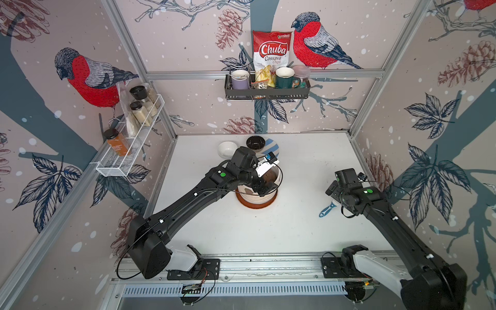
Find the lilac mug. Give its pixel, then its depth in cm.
(240, 79), 81.4 cm
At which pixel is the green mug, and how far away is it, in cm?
(284, 78), 81.1 cm
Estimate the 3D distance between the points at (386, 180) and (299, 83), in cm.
67.9
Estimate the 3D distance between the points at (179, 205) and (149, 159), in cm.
67.3
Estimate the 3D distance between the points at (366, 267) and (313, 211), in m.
0.312
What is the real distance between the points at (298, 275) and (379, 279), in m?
0.295
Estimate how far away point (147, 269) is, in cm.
40.3
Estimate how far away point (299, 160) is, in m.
1.108
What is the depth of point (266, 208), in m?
0.899
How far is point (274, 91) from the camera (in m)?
0.895
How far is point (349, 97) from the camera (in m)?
1.107
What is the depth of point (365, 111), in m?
1.119
